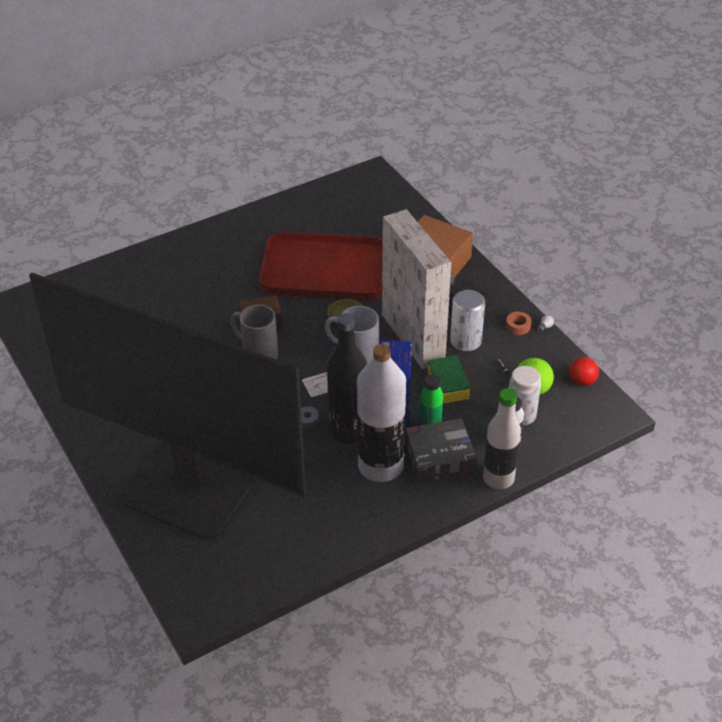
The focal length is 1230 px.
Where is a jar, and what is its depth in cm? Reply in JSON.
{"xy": [527, 390], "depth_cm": 237.0}
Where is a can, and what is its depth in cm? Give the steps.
Pixel: (467, 320)
Endpoints: (465, 351), (469, 290)
Span in the image = sqrt((469 - 465)^2 + (351 - 290)^2) = 61 px
Real span: about 13.2 cm
Depth = focal length * real span / span in the image = 1230 * 13.2 / 61 = 266.2 cm
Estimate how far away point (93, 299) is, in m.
2.06
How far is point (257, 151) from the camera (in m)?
4.23
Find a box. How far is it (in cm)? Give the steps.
Pixel: (440, 450)
Endpoints: (409, 455), (470, 445)
Span in the image = sqrt((470 - 409)^2 + (455 - 445)^2) = 62 px
Real span: about 12.0 cm
Depth = focal length * real span / span in the image = 1230 * 12.0 / 62 = 238.1 cm
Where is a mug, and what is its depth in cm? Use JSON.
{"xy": [257, 329], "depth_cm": 248.5}
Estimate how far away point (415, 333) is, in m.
2.52
